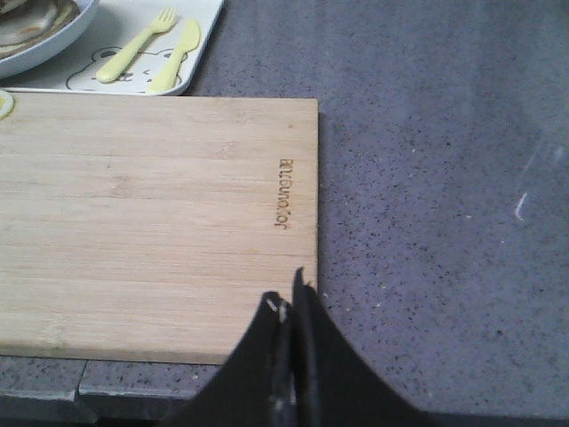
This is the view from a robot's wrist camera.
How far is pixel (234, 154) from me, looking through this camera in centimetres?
34.2
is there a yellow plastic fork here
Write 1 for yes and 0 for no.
1
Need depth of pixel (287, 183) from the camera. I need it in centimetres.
31.8
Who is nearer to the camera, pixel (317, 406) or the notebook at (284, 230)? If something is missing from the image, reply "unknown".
unknown
